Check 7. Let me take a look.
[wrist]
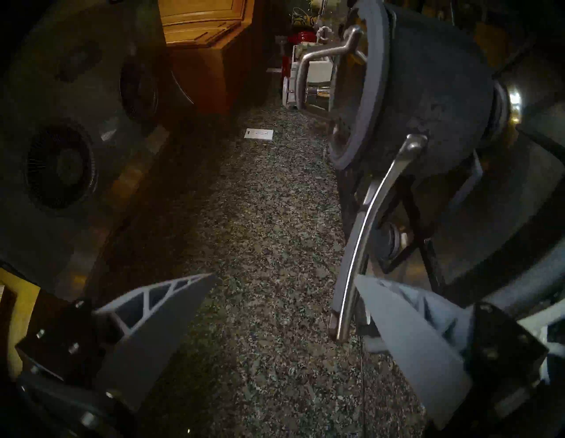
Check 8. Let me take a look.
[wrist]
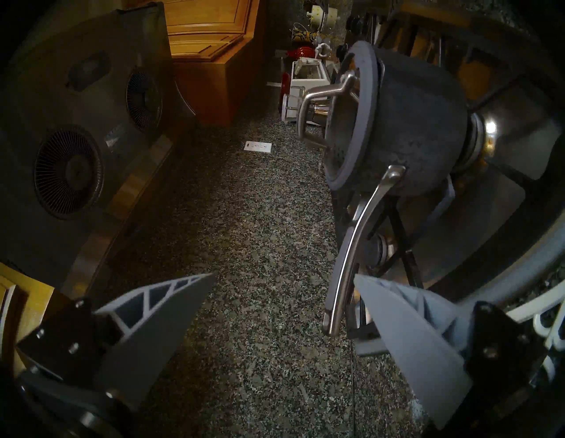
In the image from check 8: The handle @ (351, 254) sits 20.3cm from the camera.
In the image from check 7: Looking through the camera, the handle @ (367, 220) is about 16.8cm away.
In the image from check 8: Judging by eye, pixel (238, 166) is 80.9cm from the camera.
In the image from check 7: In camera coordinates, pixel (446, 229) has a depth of 19.9cm.
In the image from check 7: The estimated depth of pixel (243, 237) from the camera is 56.5cm.
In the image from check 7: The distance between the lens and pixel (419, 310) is 7.2cm.
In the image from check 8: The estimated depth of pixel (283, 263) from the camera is 56.9cm.
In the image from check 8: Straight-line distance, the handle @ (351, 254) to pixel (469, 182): 14.6cm.
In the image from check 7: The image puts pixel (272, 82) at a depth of 120.0cm.
